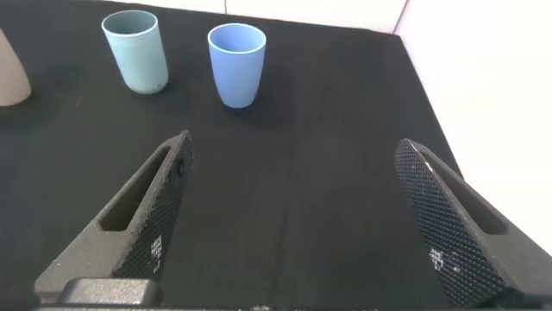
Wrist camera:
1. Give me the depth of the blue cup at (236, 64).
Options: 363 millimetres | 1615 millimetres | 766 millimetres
363 millimetres
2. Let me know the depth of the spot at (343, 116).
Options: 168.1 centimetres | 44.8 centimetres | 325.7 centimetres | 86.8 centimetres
44.8 centimetres
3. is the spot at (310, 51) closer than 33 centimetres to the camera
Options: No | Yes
No
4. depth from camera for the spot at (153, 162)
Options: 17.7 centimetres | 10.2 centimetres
10.2 centimetres
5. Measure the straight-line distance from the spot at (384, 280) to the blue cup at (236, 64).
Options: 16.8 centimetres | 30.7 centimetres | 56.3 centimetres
30.7 centimetres
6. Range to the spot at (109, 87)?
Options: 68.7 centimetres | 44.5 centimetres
44.5 centimetres
